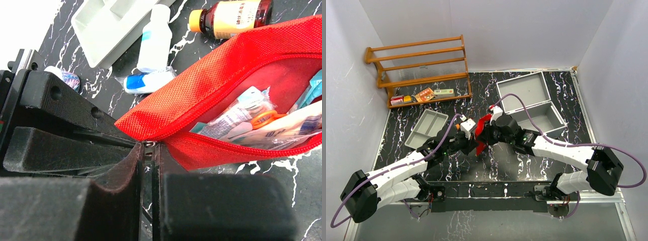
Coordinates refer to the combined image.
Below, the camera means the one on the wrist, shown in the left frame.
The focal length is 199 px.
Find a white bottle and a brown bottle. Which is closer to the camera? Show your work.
White bottle: pixel (153, 42), depth ≈ 29.0 cm
Brown bottle: pixel (231, 14), depth ≈ 23.2 cm
Comparison: 23.2 < 29.0
Closer: brown bottle
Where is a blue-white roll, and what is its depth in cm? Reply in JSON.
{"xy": [145, 81], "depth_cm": 30.2}
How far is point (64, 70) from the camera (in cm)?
46.6
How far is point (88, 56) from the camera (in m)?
0.371
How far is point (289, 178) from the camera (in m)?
0.225
